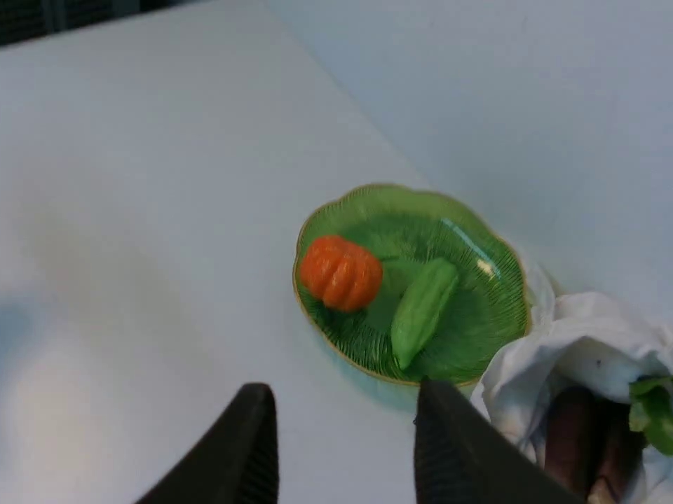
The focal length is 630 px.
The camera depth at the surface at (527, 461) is 84 mm.
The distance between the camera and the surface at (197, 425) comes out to 578 mm.
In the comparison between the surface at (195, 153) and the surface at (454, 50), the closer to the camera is the surface at (454, 50).
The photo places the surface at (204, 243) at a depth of 729 mm.
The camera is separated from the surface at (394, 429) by 607 mm.
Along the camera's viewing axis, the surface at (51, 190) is 746 mm out.
